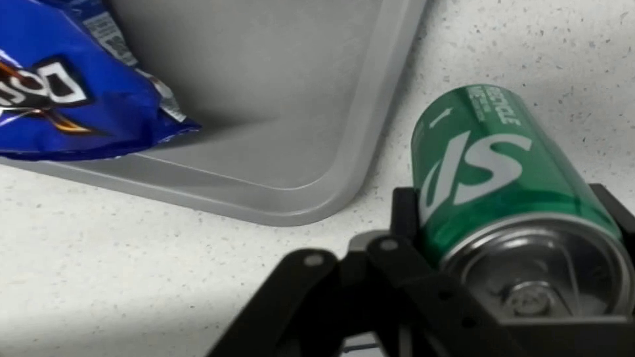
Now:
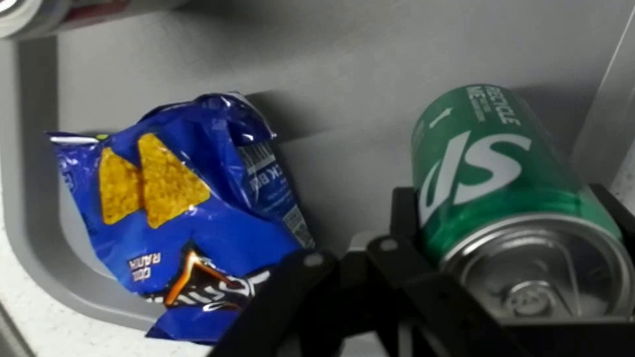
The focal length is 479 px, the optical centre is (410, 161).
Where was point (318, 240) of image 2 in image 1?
[141, 61]
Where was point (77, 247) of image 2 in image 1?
out of view
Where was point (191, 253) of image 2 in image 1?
out of view
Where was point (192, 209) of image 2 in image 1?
out of view
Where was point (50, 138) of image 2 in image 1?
out of view
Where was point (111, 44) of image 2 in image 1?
out of view
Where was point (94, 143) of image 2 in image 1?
out of view
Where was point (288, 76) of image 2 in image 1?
out of view
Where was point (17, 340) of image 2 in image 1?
out of view
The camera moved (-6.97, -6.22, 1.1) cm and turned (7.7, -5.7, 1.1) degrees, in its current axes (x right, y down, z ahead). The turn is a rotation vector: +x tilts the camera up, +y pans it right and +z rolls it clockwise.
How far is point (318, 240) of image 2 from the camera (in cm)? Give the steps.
Match in image 1: (141, 61)
Lens distortion: small
Without the rotation = (141, 61) rotated by (-7.7, 5.7, -1.1) degrees = (203, 134)
Shift in x = 203 - 318 = -115 px
Pixels from centre = 203 - 410 = -207 px
Depth = (focal length * move right - pixels from centre * move ahead) / shift = (479 * (-6.97) - (-207) * 1.1) / (-115) = (-3338.63 - (-227.7)) / (-115) = -3110.93 / (-115) = 27.1 cm
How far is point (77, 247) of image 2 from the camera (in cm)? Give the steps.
Match in image 1: out of view, so can't triangulate
Depth by eye: about 28.6 cm
